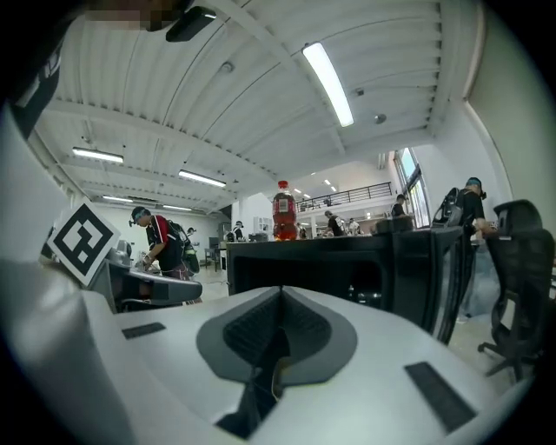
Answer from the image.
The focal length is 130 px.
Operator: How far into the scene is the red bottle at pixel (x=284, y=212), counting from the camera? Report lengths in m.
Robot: About 0.31 m.
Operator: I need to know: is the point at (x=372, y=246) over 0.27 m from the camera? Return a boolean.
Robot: False
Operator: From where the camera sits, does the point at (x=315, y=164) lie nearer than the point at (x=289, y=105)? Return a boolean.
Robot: False
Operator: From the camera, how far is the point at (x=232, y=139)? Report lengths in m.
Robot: About 1.99 m.
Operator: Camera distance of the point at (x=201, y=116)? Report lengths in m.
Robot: About 1.41 m.
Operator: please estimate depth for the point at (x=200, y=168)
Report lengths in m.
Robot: About 2.64 m.
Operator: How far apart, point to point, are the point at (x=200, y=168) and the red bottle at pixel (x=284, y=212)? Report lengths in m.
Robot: About 3.23 m.
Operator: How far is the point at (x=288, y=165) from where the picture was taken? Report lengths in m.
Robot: About 2.96 m.
